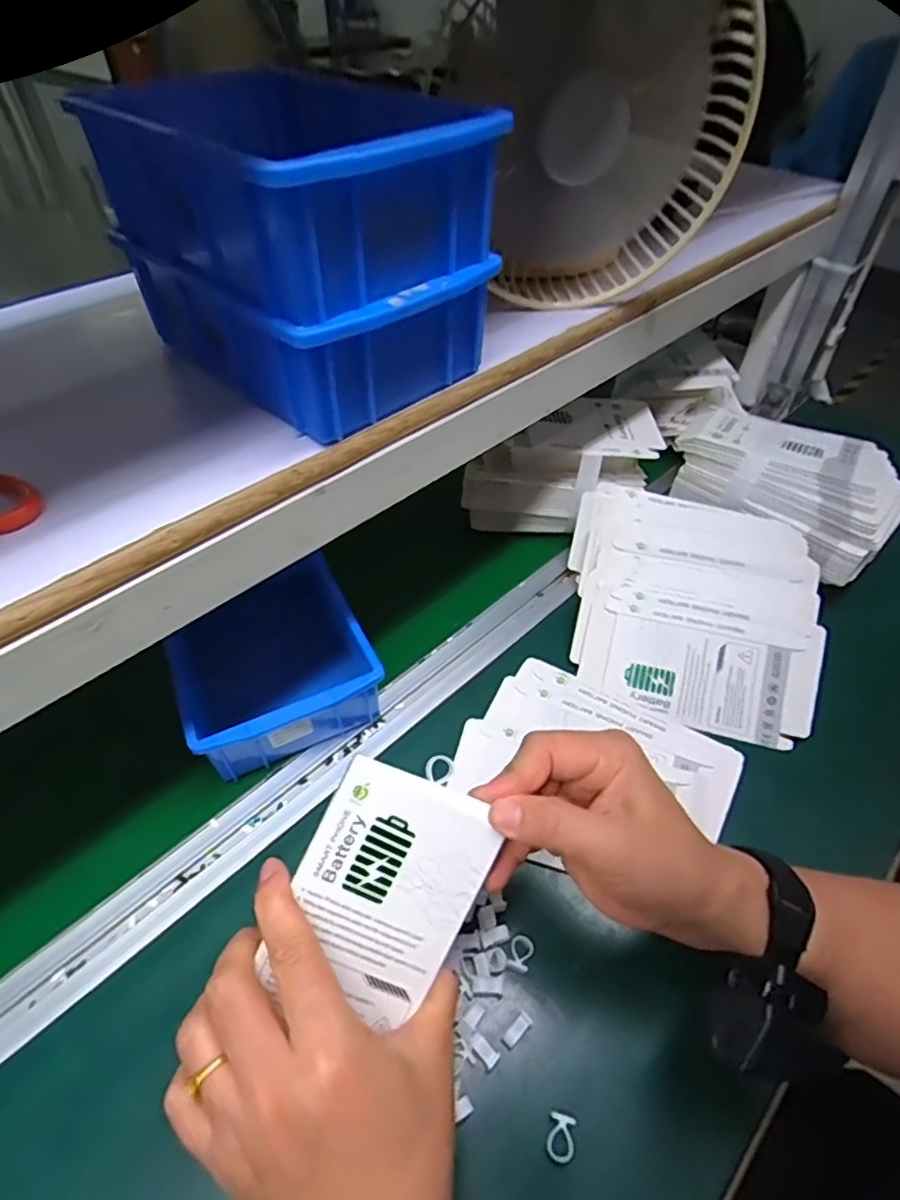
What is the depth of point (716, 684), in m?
0.473
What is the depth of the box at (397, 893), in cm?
26.6
